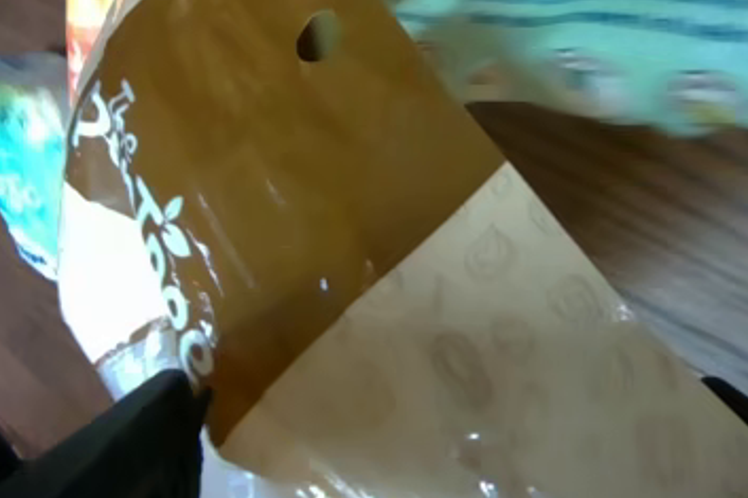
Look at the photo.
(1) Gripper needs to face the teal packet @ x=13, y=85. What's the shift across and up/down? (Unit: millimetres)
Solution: 126 mm left / 10 mm up
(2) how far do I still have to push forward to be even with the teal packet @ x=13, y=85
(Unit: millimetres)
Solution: 111 mm
